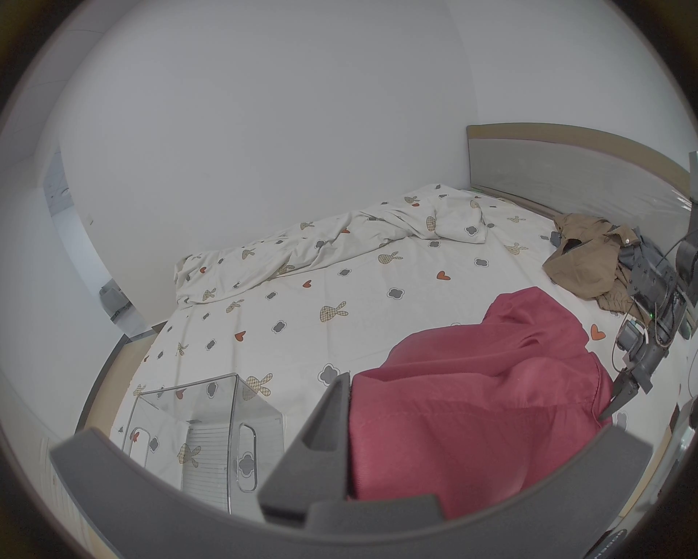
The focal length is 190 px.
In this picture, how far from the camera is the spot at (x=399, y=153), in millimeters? About 923mm.
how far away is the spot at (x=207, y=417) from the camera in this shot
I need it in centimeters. About 29cm.
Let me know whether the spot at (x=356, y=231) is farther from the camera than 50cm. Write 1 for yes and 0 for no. 1
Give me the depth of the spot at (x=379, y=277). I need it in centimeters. About 58cm.
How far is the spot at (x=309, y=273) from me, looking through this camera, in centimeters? About 71cm.
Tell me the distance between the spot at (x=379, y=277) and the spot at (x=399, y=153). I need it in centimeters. About 82cm.
